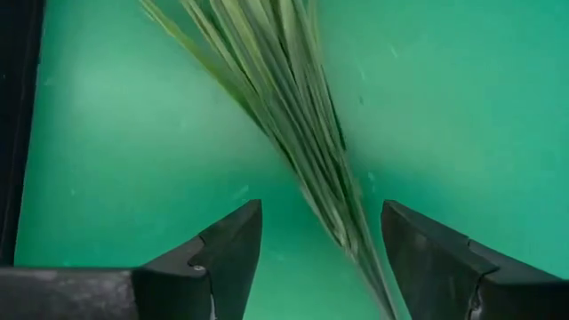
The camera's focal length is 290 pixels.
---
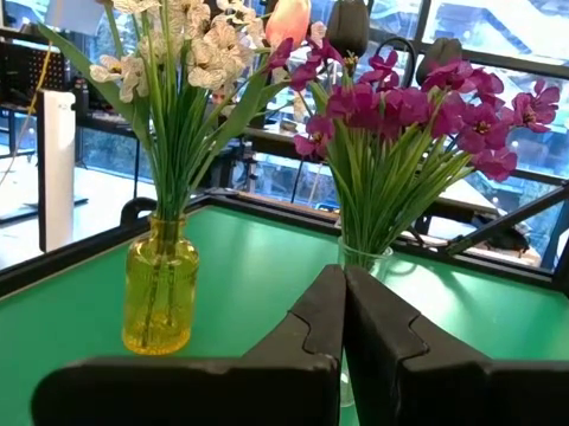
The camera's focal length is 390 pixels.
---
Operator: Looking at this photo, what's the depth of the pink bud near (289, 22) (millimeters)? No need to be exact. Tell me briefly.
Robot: About 306 mm from the camera.
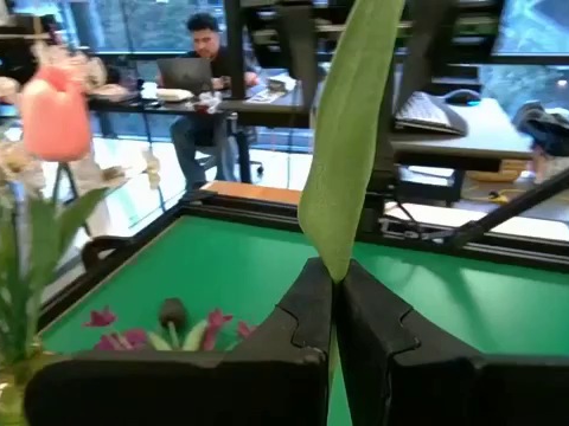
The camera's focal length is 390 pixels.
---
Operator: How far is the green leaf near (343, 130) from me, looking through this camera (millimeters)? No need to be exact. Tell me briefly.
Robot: Roughly 96 mm from the viewpoint.
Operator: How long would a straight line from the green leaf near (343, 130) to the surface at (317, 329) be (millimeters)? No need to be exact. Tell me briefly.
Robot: Somewhere around 50 mm.
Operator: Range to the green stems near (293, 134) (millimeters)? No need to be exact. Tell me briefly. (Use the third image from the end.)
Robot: 115 mm from the camera.
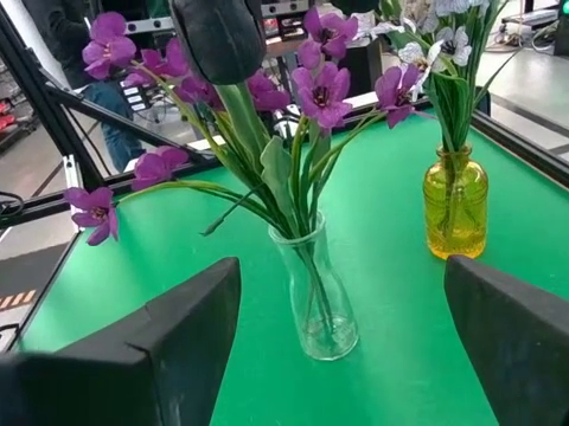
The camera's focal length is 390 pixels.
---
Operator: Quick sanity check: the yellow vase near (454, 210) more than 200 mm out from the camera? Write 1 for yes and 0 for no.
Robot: 1
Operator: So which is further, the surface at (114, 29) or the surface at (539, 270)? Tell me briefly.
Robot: The surface at (539, 270) is further.
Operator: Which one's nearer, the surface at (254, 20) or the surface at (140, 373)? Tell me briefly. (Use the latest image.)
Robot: The surface at (140, 373) is in front.
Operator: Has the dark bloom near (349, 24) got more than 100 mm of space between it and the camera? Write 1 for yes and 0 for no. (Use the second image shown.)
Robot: 1
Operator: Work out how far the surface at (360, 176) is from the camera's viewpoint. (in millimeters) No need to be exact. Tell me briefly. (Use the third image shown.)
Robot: Looks like 96 mm.
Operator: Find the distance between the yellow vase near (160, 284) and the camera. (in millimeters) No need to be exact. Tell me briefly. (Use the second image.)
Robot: About 345 mm.
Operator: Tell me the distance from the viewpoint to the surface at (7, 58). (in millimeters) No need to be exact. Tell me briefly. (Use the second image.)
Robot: That's 2173 mm.
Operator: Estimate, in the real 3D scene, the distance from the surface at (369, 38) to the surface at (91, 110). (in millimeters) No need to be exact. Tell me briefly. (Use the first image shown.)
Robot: About 122 mm.
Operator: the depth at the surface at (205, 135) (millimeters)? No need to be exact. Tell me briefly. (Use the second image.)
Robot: It's about 320 mm away.
